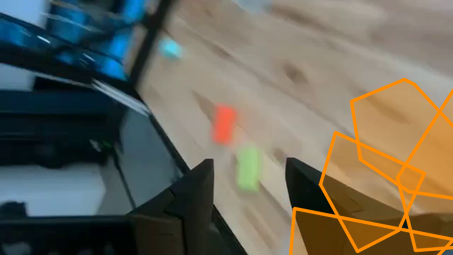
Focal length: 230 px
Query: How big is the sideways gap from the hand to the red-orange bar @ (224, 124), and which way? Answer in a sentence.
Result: The TCP must translate sideways to align with the red-orange bar @ (224, 124), by 22 mm left.
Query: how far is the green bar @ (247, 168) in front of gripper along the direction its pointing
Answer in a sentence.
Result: The green bar @ (247, 168) lies ahead of the gripper tips, along the gripper axis, by 208 mm.
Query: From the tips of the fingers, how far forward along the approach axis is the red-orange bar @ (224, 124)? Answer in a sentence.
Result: Depth-wise, along the approach, the red-orange bar @ (224, 124) lies in front of the fingers by 270 mm.
